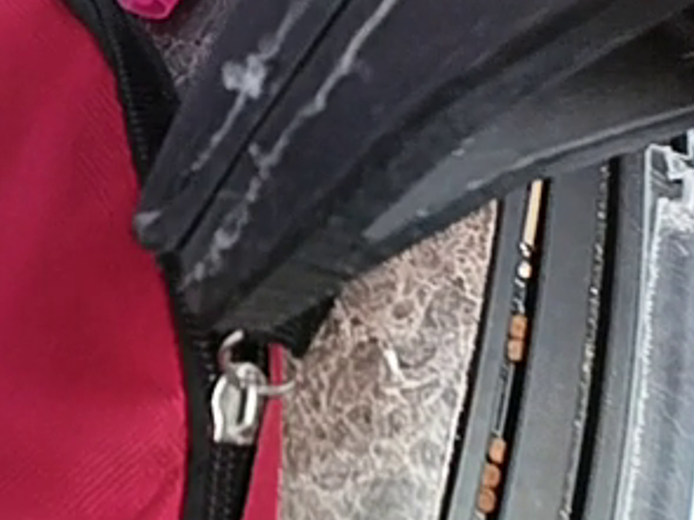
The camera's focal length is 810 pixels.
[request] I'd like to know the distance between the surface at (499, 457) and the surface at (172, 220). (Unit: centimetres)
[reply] Somewhere around 21.1 cm.
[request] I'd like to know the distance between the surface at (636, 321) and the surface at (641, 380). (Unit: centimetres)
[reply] Somewhere around 2.2 cm.
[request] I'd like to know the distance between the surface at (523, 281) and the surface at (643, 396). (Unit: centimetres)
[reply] Somewhere around 6.0 cm.
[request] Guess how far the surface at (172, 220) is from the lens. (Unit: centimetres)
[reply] It's roughly 7.2 cm from the lens.
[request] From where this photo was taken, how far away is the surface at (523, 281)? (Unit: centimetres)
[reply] Roughly 29.1 cm from the viewpoint.
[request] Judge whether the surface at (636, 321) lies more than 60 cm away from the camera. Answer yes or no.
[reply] no
